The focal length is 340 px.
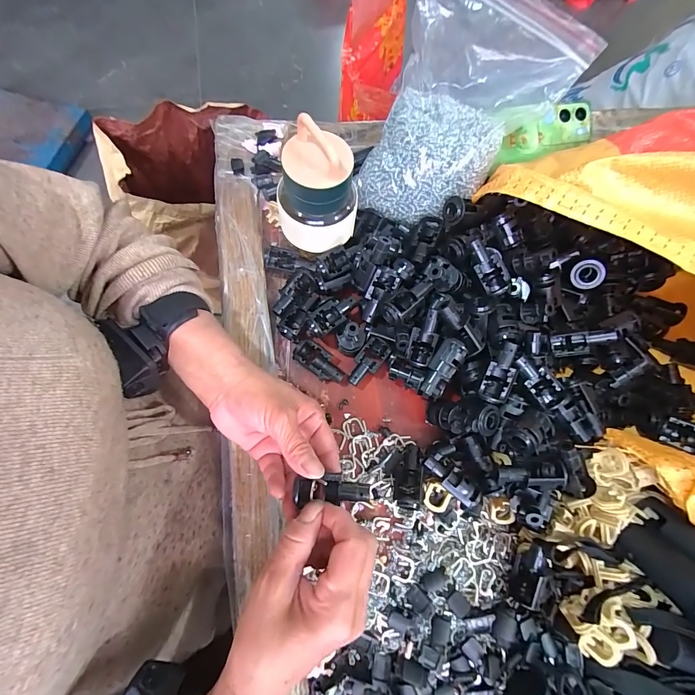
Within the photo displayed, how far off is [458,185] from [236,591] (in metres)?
0.408

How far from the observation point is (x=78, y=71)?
141.6 cm

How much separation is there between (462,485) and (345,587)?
14.1cm

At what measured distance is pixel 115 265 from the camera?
27.4cm

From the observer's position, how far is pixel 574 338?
1.061 ft

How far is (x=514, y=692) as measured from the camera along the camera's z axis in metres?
0.262

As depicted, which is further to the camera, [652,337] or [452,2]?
[652,337]

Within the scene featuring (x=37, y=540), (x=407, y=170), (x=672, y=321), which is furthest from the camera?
(x=672, y=321)

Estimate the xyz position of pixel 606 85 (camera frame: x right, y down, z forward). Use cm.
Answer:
(60.1, -60.9, 79.0)

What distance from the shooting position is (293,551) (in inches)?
8.14

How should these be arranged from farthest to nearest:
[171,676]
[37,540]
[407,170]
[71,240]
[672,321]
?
[672,321]
[407,170]
[71,240]
[171,676]
[37,540]

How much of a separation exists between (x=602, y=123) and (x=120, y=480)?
24.78 inches

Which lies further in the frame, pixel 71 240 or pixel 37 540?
pixel 71 240

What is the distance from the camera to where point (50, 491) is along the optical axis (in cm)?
17.4

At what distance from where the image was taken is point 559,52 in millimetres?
302

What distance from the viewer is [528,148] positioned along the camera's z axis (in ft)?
1.280

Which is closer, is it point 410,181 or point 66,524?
point 66,524

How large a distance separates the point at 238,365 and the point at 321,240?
151 millimetres

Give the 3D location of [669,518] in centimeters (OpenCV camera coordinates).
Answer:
(27.7, 14.7, 29.2)

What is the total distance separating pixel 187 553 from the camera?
0.281m

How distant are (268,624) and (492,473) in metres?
0.222

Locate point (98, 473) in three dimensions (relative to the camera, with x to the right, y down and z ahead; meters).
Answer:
(-0.145, 0.073, 0.197)

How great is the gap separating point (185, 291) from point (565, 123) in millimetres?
450
